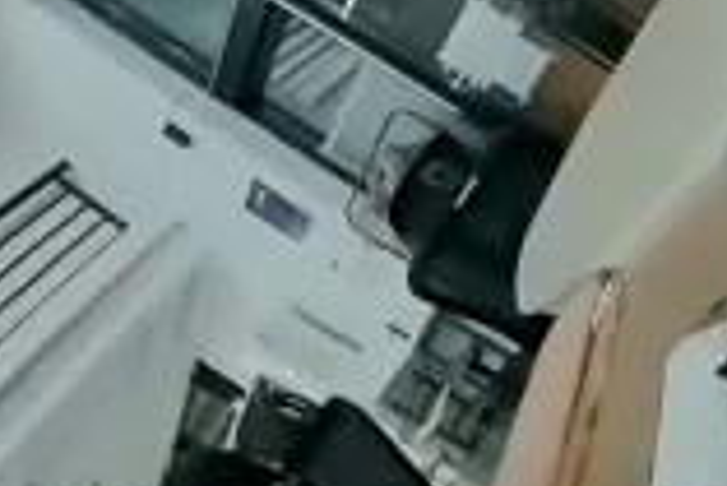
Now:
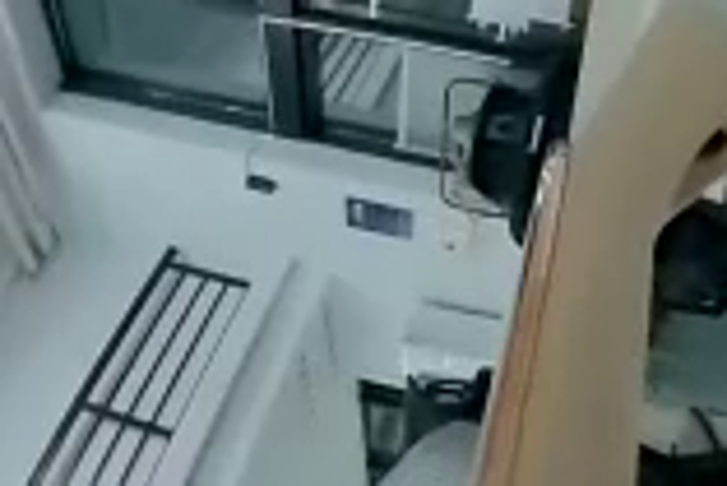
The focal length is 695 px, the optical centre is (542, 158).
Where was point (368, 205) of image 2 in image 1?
[271, 195]
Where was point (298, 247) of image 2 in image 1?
[189, 209]
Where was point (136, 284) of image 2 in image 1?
[17, 183]
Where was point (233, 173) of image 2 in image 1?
[154, 114]
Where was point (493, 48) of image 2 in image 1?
[448, 95]
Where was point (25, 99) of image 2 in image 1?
out of view
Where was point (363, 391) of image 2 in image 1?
[197, 372]
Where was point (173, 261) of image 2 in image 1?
[62, 175]
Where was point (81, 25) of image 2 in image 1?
out of view
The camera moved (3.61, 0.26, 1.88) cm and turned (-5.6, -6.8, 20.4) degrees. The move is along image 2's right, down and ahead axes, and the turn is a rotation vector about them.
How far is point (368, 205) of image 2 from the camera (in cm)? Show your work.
Match in image 1: (271, 195)
Lens distortion: too large to triangulate
Estimated depth ≈ 431.1 cm
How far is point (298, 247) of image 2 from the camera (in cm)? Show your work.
Match in image 1: (189, 209)
Lens distortion: too large to triangulate
Estimated depth ≈ 469.4 cm
